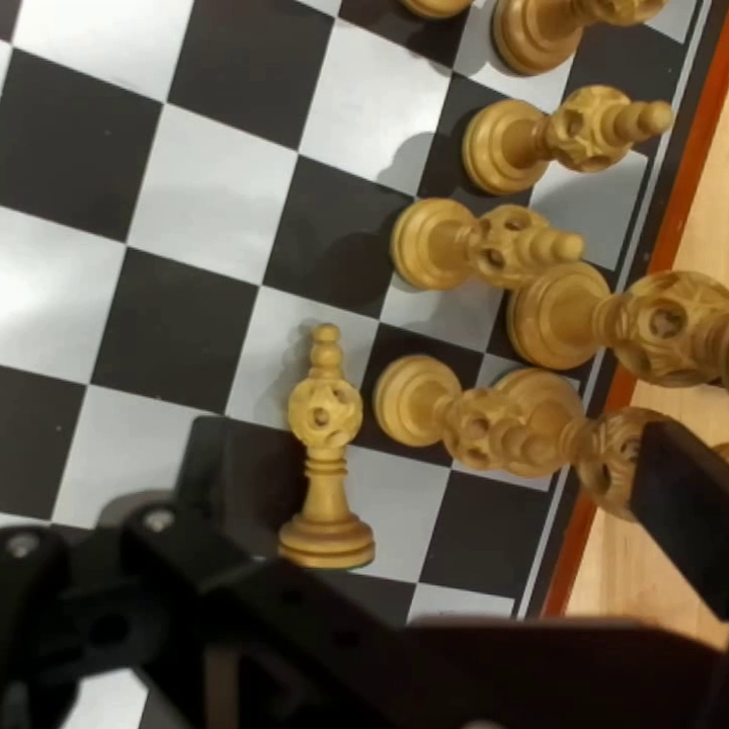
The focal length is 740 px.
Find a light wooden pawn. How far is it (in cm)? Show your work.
Pixel: (327, 540)
Endpoints: (326, 324), (326, 568)
Span in the image = 568 - 324 = 244 px
Physical span ≈ 6.8 cm
Distance = focal length × physical span / span in the image = 740 × 6.8 / 244 = 20.6 cm
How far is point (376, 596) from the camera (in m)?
0.241
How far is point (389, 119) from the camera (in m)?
0.221
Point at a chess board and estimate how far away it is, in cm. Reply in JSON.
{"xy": [84, 185], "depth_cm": 19.6}
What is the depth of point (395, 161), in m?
0.223
